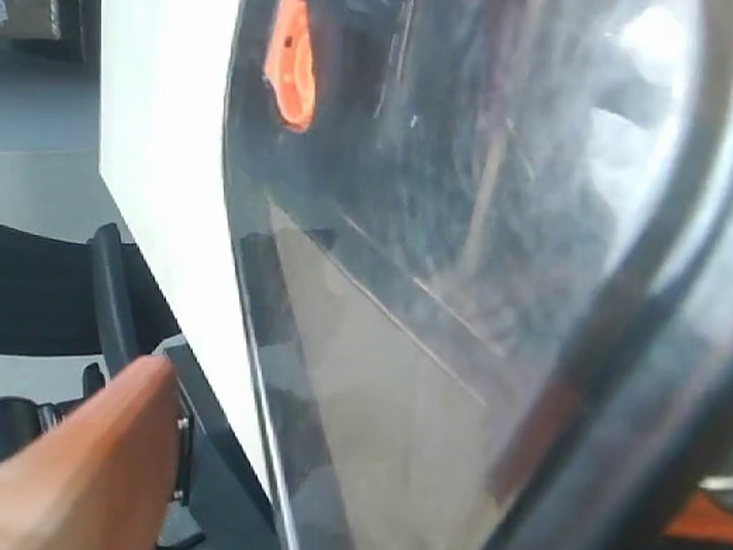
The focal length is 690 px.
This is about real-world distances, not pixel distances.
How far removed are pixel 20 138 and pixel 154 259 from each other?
1.026m

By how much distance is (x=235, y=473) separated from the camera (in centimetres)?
51.8

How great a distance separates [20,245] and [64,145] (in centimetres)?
62.4

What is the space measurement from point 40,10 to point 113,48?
1253 millimetres

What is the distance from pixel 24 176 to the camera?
1.473 m

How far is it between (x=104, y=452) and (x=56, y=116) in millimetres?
1759

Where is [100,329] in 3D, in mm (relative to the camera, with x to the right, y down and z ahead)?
(-341, 70, 891)

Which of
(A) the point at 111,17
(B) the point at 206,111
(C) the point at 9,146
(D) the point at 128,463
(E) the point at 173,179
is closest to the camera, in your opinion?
(D) the point at 128,463

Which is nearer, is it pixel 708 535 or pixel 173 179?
pixel 708 535

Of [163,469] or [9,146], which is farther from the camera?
[9,146]

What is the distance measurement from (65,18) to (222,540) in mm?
1702

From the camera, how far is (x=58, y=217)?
152.6 centimetres

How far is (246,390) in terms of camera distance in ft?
1.598

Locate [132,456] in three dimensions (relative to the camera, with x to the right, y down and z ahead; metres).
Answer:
(-0.032, 0.025, 0.096)

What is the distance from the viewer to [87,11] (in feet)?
6.025

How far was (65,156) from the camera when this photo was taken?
1483 millimetres

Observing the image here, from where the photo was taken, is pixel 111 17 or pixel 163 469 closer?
pixel 163 469

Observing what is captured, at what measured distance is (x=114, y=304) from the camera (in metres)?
0.844

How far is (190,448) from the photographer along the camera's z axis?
1.788ft

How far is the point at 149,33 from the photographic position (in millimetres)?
635

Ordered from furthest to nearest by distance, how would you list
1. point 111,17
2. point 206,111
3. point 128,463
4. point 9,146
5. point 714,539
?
point 9,146 > point 111,17 > point 206,111 > point 128,463 > point 714,539

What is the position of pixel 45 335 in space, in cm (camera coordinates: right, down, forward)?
(-47.3, 8.9, 102.4)
